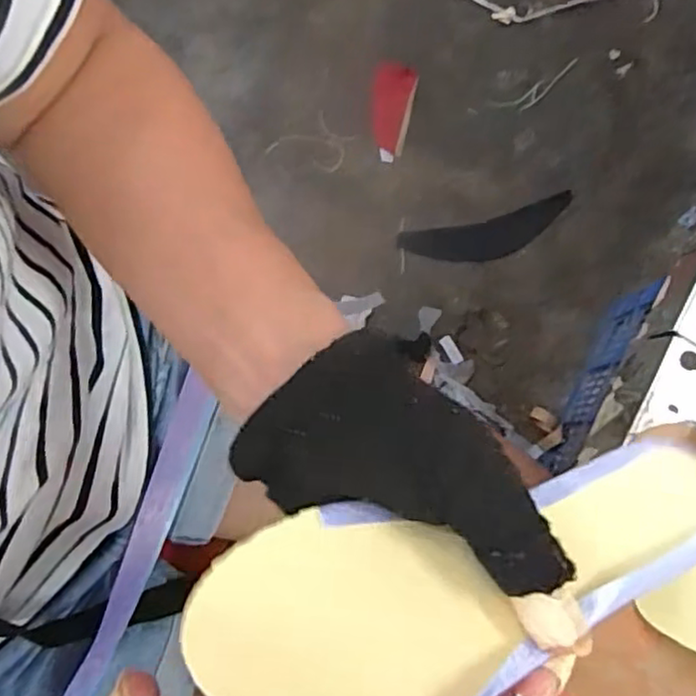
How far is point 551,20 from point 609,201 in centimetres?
33.1

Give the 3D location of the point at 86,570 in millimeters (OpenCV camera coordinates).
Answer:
(-153, 131, 392)

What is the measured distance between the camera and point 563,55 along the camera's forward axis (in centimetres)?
113.3

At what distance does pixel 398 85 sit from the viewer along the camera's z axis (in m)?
1.13

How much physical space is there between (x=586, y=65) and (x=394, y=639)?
116.5cm

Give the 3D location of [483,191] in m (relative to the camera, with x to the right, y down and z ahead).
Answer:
(0.224, -0.259, 1.102)

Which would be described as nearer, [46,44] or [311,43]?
[46,44]

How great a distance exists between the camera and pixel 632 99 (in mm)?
1128

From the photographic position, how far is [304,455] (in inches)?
8.15

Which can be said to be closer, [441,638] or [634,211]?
[441,638]

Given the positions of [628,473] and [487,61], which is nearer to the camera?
[628,473]

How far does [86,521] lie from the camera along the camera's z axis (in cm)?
35.3

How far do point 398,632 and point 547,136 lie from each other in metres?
1.07

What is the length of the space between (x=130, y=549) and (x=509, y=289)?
0.82 metres

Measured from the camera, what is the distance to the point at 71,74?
273 mm

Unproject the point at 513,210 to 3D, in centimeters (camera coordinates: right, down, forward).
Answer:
(27.3, -22.8, 110.5)

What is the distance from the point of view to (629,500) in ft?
0.78

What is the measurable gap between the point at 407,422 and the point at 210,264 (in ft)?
0.32

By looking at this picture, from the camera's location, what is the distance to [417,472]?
0.20 metres

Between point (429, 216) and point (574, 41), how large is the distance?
395 millimetres

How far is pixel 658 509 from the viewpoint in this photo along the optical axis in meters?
0.24

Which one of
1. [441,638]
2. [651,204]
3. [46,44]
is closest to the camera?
[441,638]

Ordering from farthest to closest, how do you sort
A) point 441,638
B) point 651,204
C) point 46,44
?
point 651,204 → point 46,44 → point 441,638
